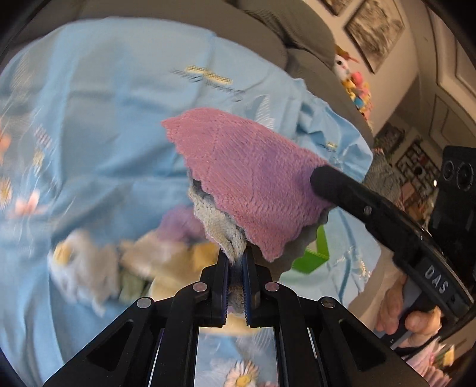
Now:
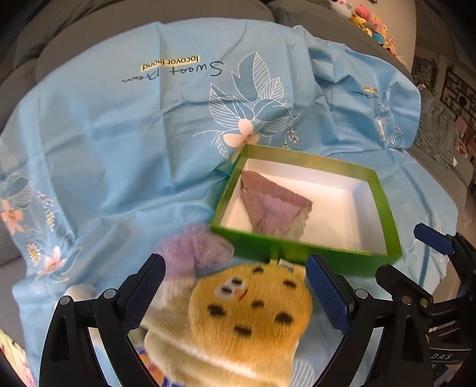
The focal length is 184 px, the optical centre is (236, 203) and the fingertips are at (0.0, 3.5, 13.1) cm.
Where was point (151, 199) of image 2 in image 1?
[146, 176]
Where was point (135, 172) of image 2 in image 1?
[143, 147]
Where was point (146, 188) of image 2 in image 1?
[146, 164]
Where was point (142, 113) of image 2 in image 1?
[175, 104]
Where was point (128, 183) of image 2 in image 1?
[133, 155]
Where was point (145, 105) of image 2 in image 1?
[179, 99]
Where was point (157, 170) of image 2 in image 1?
[165, 153]
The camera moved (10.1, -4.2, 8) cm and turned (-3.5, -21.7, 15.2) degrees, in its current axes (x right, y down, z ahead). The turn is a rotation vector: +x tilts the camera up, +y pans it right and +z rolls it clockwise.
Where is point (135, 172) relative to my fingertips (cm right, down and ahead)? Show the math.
In image 1: (143, 147)
Lens distortion: significant, but it mostly cancels in the depth
Corrected for the turn = (143, 147) rotated by (3.5, 21.7, -15.2) degrees = (207, 157)
Parallax in x = 207 - 135 = 72 px
Pixels from centre = 207 - 236 = -29 px
Depth = (focal length * move right - pixels from centre * move ahead) / parallax = (184 * 10.1 - (-29) * 8) / 72 = (1858.4 - (-232)) / 72 = 2090.4 / 72 = 29.0 cm
Right of the camera ~ -18.0 cm
Down from the camera ~ -5.6 cm
From the fingertips = (right, down, depth) - fingertips = (-18.0, -5.6, 29.0) - (0.0, 3.5, 13.1) = (-18.0, -9.1, 15.9) cm
Would closing now pinch that exact spot? no
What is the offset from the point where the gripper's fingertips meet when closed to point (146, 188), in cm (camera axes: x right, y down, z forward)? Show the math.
In image 1: (146, 164)
Lens distortion: significant, but it mostly cancels in the depth
Corrected for the turn = (146, 164) rotated by (3.5, 21.7, -15.2) degrees = (213, 171)
Parallax in x = 213 - 146 = 67 px
Pixels from centre = 213 - 236 = -23 px
Depth = (focal length * move right - pixels from centre * move ahead) / parallax = (184 * 10.1 - (-23) * 8) / 67 = (1858.4 - (-184)) / 67 = 2042.4 / 67 = 30.5 cm
Right of the camera ~ -16.3 cm
Down from the camera ~ -2.7 cm
From the fingertips = (right, down, depth) - fingertips = (-16.3, -2.7, 30.5) - (0.0, 3.5, 13.1) = (-16.3, -6.2, 17.4) cm
Would closing now pinch that exact spot? no
